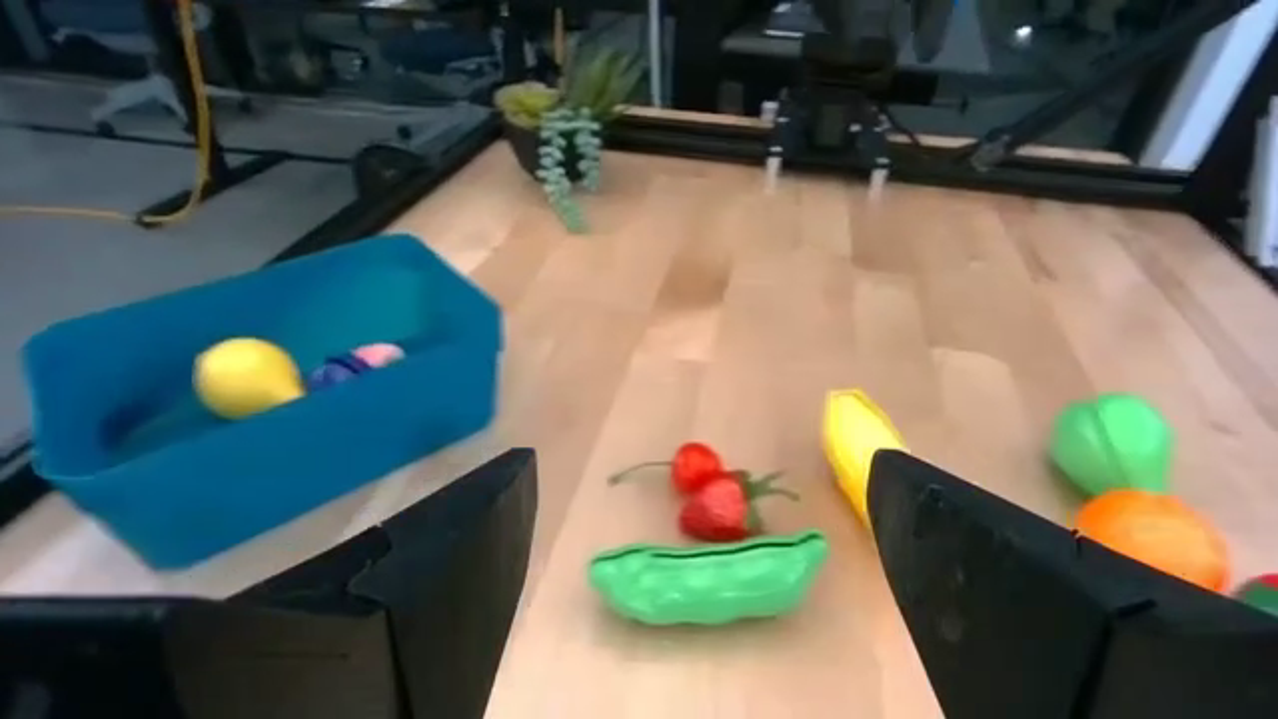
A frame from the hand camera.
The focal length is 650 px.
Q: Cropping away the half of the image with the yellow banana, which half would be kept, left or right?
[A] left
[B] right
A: [A]
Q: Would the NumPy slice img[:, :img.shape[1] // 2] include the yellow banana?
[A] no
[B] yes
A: [A]
